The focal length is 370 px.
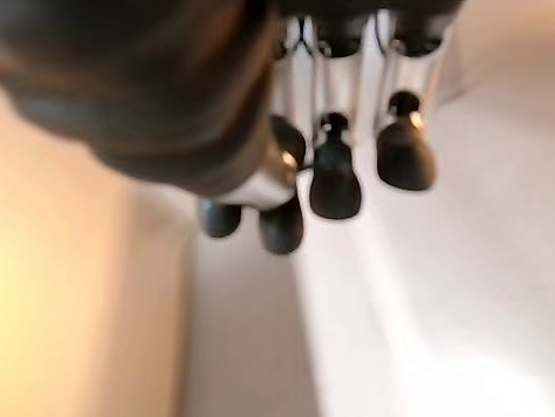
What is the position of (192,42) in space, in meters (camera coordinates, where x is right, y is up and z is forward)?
(-0.011, 0.022, 0.050)

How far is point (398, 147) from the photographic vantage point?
0.411 ft

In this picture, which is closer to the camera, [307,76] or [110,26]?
[110,26]

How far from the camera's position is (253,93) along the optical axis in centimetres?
6.5

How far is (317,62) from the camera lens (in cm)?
12.2

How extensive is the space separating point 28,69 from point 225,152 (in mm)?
30

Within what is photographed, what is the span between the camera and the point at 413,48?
0.357 feet

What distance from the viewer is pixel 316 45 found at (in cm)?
11.7

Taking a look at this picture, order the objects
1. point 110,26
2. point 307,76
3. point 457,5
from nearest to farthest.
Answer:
point 110,26 < point 457,5 < point 307,76

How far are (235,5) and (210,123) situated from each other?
1.7 cm

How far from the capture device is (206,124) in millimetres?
60

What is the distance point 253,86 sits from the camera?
64mm

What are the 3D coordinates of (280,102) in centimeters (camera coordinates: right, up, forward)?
(0.1, 3.8, 13.4)

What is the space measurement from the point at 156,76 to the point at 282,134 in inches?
3.42

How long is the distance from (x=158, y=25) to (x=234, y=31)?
13 mm

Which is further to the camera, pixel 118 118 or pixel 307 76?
pixel 307 76

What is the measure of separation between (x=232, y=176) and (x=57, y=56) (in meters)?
0.036

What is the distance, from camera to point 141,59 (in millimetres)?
48

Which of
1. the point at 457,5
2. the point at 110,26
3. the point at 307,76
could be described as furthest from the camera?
the point at 307,76

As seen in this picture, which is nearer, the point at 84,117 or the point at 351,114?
the point at 84,117

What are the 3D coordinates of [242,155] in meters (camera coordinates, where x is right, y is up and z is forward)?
(-0.007, 0.010, 0.070)

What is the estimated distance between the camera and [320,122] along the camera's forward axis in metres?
0.142

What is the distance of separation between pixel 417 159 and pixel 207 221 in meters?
0.074
